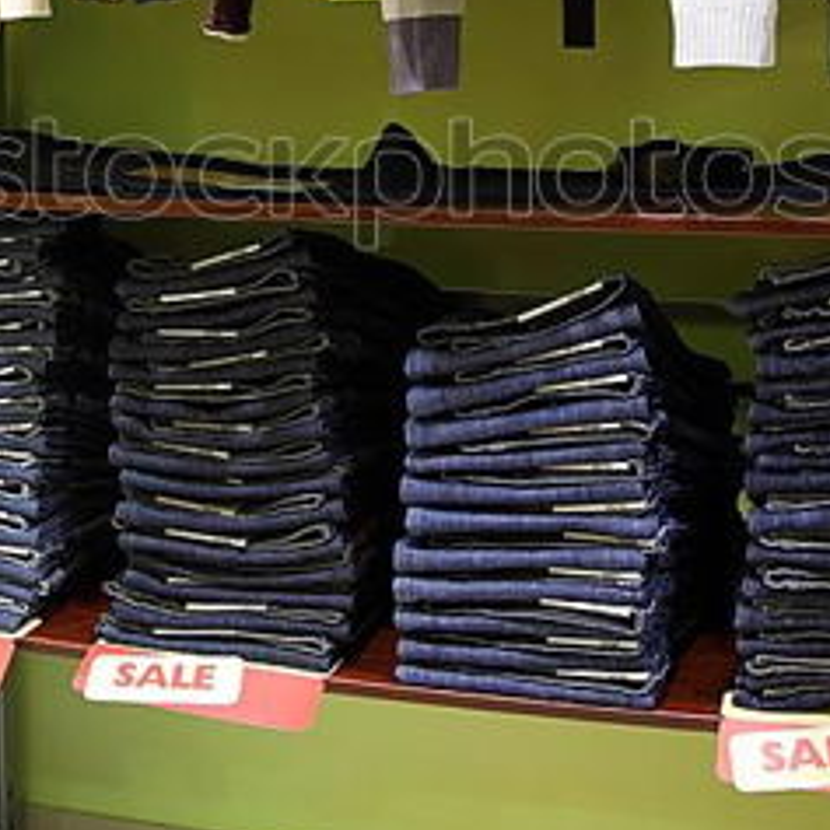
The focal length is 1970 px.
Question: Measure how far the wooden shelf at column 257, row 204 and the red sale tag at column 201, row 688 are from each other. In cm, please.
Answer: 45.4

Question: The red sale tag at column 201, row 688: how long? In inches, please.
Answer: 9.0

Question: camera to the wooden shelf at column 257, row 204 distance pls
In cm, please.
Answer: 183.8

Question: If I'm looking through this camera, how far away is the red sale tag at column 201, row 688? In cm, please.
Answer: 184.0

